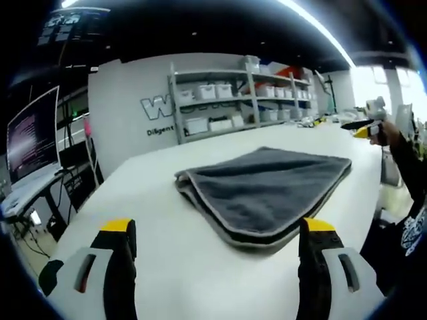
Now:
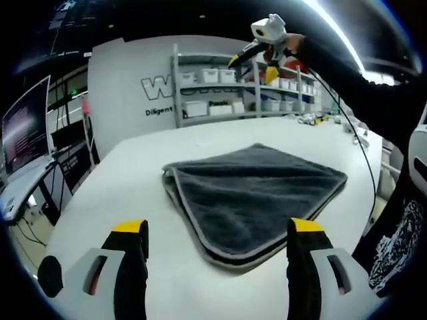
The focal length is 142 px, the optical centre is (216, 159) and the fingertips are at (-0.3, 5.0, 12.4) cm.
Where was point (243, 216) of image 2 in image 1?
[262, 203]
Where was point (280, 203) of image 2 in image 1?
[294, 188]
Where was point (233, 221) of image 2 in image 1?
[254, 207]
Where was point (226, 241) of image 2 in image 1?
[251, 224]
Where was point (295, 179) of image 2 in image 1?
[304, 168]
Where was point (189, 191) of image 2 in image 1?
[206, 189]
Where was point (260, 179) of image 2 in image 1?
[272, 173]
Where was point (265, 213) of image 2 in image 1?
[282, 198]
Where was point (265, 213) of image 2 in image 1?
[283, 198]
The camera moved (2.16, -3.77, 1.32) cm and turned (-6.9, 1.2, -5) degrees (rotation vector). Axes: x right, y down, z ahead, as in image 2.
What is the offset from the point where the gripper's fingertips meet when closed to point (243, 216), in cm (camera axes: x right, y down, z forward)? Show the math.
Same point in image 1: (262, 203)
Lens distortion: small
Without the rotation = (262, 203) rotated by (6.9, -1.2, 5) degrees = (254, 188)
Disparity in y = 188 − 216 = -28 px
Pixels from centre = 188 − 159 = 29 px
Depth = (focal length × move down − pixels from centre × move ahead) / disparity = (142 × (-3.77) − 29 × 1.32) / (-28) = (-535.34 − 38.28) / (-28) = -573.62 / (-28) = 20.5 cm
Right of the camera ≈ 4.2 cm
Down from the camera ≈ 8.9 cm
From the fingertips = (right, down, depth) − fingertips = (4.2, 8.9, 20.5) − (-0.3, 5.0, 12.4) = (4.5, 3.9, 8.1) cm
Would the fingertips close on that exact spot? no
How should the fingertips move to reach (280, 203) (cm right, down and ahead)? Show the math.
Same point in image 1: (294, 188)
Lens distortion: large, but it has little effect on this depth
Without the rotation = (294, 188) rotated by (6.9, -1.2, 5) degrees = (287, 177)
Disparity in y = 177 − 203 = -26 px
Pixels from centre = 177 − 159 = 18 px
Depth = (focal length × move down − pixels from centre × move ahead) / disparity = (142 × (-3.77) − 18 × 1.32) / (-26) = (-535.34 − 23.76) / (-26) = -559.1 / (-26) = 21.5 cm
Right of the camera ≈ 10.9 cm
Down from the camera ≈ 7.4 cm
From the fingertips = (right, down, depth) − fingertips = (10.9, 7.4, 21.5) − (-0.3, 5.0, 12.4) = (11.2, 2.4, 9.1) cm
Would the fingertips close on that exact spot? no
